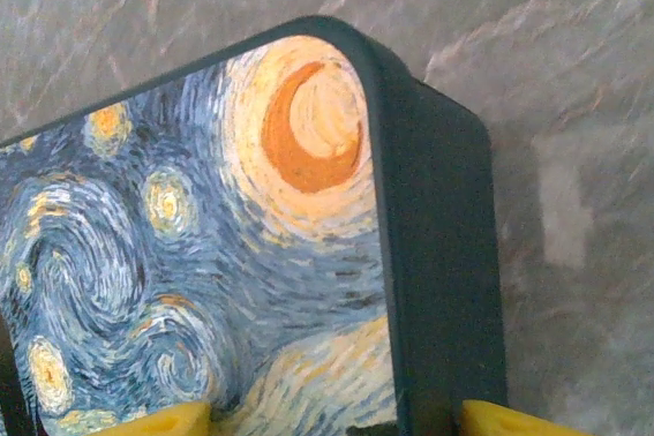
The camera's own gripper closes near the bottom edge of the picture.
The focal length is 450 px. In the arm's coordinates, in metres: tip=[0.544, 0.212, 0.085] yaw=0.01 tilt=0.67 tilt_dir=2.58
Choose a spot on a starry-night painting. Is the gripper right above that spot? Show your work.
Starry-night painting: pixel (172, 248)
Spot straight below the gripper: (338, 423)
Gap right in the image: about -0.032 m
Gap up in the image: about 0.036 m
Image right, in the arm's axes = (cos(yaw), sin(yaw)) = (cos(0.01), sin(0.01)) = (1.000, 0.010)
Image up, in the arm's axes = (-sin(yaw), cos(yaw)) = (-0.010, 1.000)
Move = gap right * image right + gap up * image up = -0.032 * (1.000, 0.010) + 0.036 * (-0.010, 1.000) = (-0.032, 0.036) m
New position = tip + move = (0.544, 0.212) + (-0.032, 0.036) = (0.512, 0.248) m
Distance to move = sqrt((-0.032)^2 + 0.036^2) = 0.048 m
Lined up (within 0.02 m)? 0.048 >= 0.02, so no
